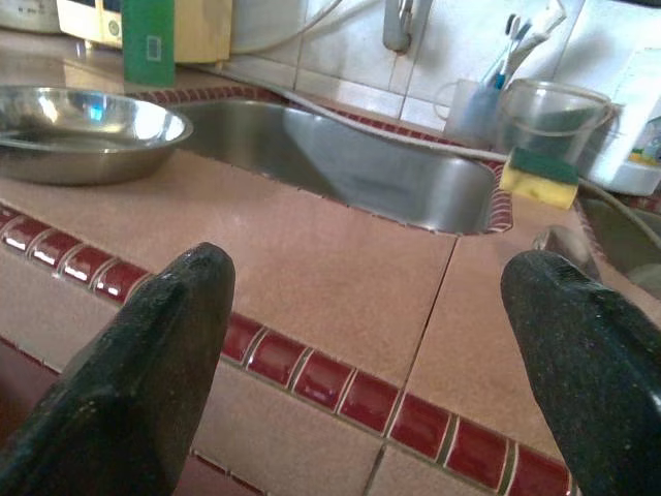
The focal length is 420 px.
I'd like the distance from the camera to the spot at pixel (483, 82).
~21.1 inches
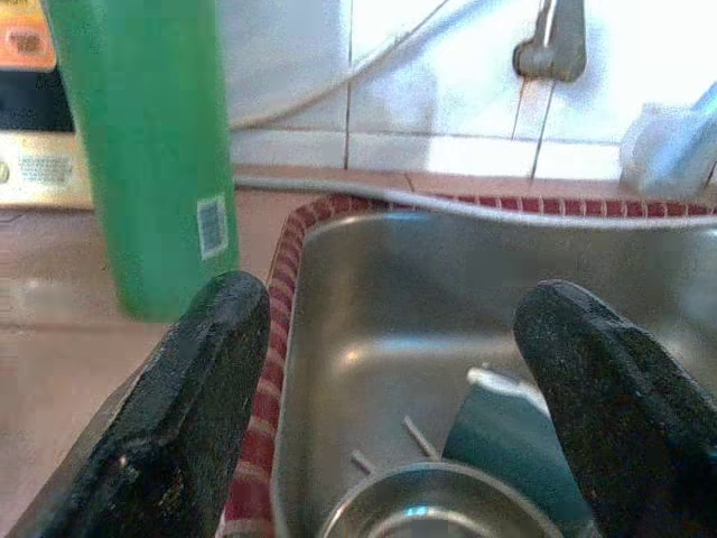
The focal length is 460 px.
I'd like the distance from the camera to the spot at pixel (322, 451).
~12.3 inches
